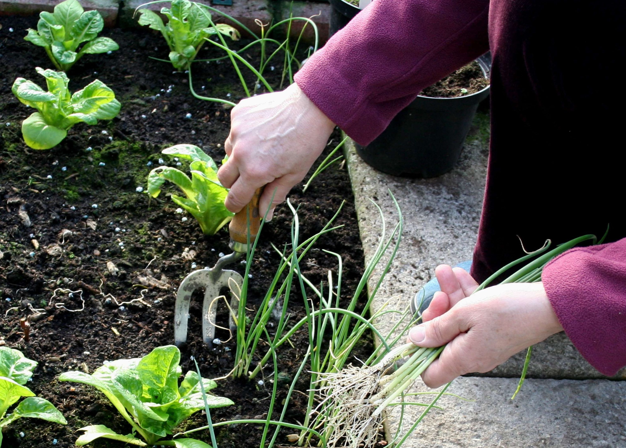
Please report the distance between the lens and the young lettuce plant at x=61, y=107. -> ~113.8 centimeters
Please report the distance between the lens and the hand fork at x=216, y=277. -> ~100.6 centimeters
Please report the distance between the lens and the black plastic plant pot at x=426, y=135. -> ~119.9 centimeters
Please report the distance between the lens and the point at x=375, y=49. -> ~87.0 centimeters
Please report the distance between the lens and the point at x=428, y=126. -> ~119.3 centimeters
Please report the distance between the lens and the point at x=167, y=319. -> ~102.4 centimeters
